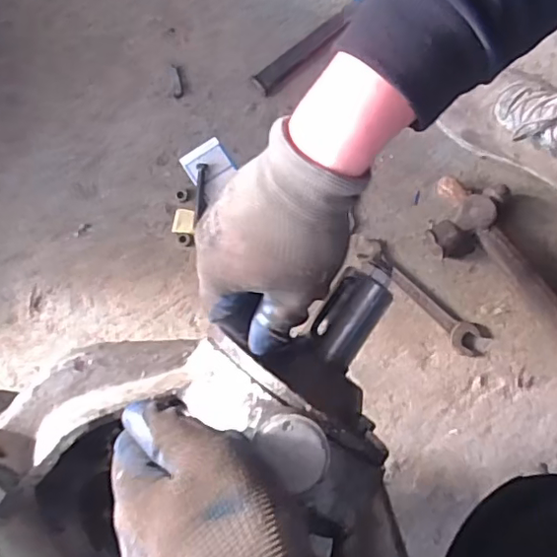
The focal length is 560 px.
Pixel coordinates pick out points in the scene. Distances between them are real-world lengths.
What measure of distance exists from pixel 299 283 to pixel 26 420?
0.21 meters

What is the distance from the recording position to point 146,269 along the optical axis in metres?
0.69

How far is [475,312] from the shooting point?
67.7cm

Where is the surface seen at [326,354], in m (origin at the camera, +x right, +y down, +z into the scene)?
(0.036, 0.054, 0.422)

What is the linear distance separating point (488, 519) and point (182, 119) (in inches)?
21.90

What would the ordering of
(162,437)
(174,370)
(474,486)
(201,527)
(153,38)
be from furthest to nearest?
(153,38), (474,486), (174,370), (162,437), (201,527)

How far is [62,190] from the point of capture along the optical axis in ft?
2.33

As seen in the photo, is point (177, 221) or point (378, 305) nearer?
point (378, 305)

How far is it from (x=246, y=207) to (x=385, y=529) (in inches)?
9.50

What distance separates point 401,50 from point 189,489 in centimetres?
23.8

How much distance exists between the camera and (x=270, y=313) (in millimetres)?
358

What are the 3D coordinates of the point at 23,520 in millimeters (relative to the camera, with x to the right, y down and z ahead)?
(-142, 131, 331)

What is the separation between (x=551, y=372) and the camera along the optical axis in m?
0.67

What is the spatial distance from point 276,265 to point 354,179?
0.218 ft

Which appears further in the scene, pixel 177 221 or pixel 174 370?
pixel 177 221

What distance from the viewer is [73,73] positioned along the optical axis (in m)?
0.73

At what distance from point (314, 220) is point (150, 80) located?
50.8 cm

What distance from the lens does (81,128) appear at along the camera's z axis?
72.2cm

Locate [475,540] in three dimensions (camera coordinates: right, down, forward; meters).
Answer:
(0.119, 0.156, 0.363)

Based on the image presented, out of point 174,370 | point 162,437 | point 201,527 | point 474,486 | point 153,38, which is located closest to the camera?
point 201,527

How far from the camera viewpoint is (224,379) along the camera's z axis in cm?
37.7

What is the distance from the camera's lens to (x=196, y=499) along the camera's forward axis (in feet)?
0.86

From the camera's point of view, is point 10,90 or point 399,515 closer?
point 399,515
